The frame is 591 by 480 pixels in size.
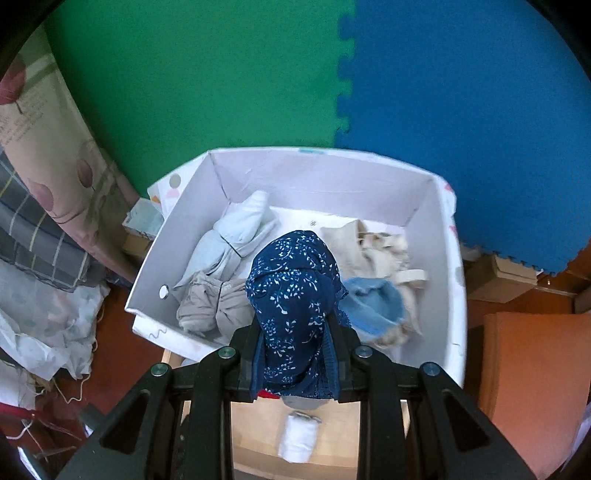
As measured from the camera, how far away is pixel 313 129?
37.9cm

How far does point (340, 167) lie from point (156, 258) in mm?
233

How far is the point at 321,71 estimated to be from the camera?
0.904 ft

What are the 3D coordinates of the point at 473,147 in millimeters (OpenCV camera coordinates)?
(344, -205, 293)

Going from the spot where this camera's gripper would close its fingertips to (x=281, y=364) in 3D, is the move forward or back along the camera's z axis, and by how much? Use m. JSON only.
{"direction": "back", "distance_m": 0.034}

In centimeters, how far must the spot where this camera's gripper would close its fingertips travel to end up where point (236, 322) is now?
10.4

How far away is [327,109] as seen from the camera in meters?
0.34

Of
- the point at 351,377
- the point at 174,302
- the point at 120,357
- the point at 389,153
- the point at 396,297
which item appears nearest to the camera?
the point at 351,377

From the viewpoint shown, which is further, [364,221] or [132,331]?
[132,331]

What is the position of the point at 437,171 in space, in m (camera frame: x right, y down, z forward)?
(0.293, -0.170, 0.371)

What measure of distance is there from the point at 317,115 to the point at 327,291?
1.210ft

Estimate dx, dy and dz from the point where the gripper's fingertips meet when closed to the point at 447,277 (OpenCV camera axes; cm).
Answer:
(13.1, -1.8, 3.2)

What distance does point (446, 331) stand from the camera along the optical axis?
0.14 m

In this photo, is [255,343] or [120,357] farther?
[120,357]

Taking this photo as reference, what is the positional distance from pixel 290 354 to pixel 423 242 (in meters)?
0.21

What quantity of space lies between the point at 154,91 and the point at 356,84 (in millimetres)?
408

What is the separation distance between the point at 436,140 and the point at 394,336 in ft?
1.19

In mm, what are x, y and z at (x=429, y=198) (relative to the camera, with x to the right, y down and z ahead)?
(159, -67, 226)

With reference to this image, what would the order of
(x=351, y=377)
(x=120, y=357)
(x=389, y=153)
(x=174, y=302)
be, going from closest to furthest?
1. (x=351, y=377)
2. (x=174, y=302)
3. (x=389, y=153)
4. (x=120, y=357)

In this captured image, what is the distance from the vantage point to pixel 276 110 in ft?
1.18

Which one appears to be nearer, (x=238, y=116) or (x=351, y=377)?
(x=351, y=377)

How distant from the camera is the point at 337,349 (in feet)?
0.26

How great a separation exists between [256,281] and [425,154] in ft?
1.39

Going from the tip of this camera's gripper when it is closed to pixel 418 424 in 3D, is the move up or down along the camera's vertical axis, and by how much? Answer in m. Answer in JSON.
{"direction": "down", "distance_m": 0.020}

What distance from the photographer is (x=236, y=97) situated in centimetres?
34.3

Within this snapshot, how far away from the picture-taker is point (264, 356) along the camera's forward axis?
9.1 centimetres

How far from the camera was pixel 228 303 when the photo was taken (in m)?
0.22
